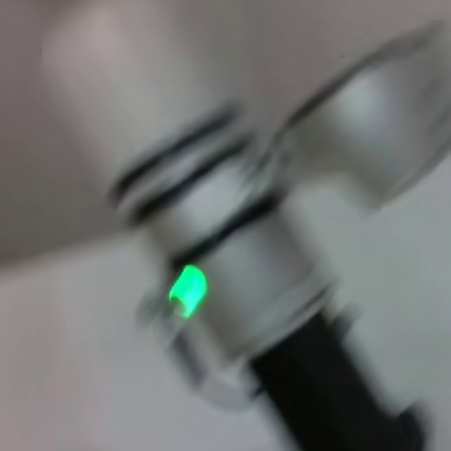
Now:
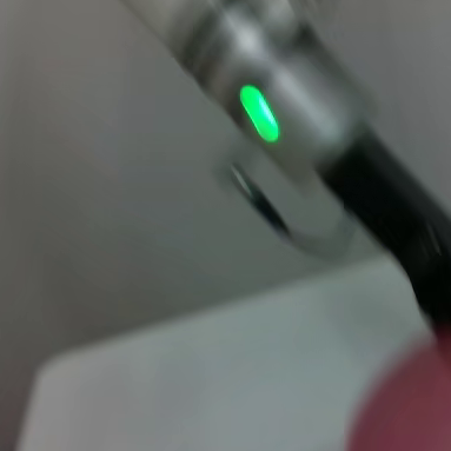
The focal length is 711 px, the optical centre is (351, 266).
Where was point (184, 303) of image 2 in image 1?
[71, 224]
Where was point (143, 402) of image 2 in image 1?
[34, 371]
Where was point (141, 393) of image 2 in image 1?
[32, 361]
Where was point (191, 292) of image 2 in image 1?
[78, 214]
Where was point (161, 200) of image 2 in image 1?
[44, 121]
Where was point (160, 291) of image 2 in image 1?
[45, 211]
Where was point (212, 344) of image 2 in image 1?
[103, 308]
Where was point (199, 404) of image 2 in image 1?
[92, 376]
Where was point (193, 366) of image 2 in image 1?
[85, 333]
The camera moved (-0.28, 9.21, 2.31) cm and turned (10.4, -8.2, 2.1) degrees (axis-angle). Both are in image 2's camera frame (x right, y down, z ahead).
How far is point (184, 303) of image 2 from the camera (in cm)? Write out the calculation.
Same point in image 1: (71, 224)
Lens distortion: small
Corrected for the turn = (71, 224) rotated by (-10.4, 8.2, -2.1) degrees = (183, 361)
Shift in y = 361 - 303 = 58 px
Pixels from centre = 361 - 266 = 95 px
Depth = (focal length * move down - pixels from centre * move ahead) / shift = (711 * 9.21 - 95 * 2.31) / 58 = (6548.31 - 219.45) / 58 = 6328.86 / 58 = 109.1 cm
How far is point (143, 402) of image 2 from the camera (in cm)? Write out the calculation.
Same point in image 1: (34, 371)
Lens distortion: small
Corrected for the turn = (34, 371) rotated by (-10.4, 8.2, -2.1) degrees = (145, 509)
Shift in y = 509 - 402 = 107 px
Pixels from centre = 509 - 266 = 243 px
Depth = (focal length * move down - pixels from centre * move ahead) / shift = (711 * 9.21 - 243 * 2.31) / 107 = (6548.31 - 561.33) / 107 = 5986.98 / 107 = 56.0 cm
